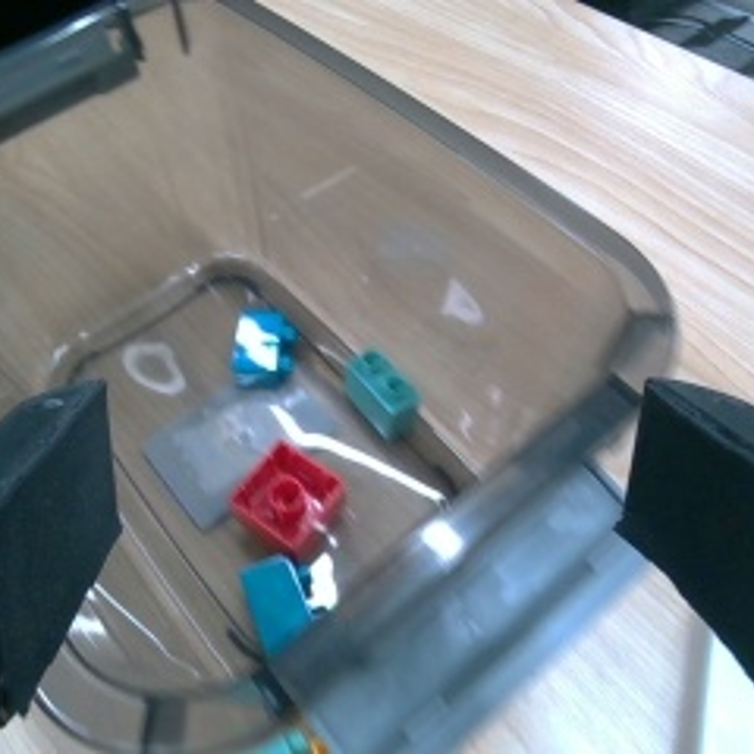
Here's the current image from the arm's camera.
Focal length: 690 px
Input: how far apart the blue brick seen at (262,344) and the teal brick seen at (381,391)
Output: 57 mm.
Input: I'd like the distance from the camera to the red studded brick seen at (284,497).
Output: 263 mm.
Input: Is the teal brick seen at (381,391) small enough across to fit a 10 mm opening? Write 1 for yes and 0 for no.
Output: 0
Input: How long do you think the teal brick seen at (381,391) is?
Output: 35 mm.
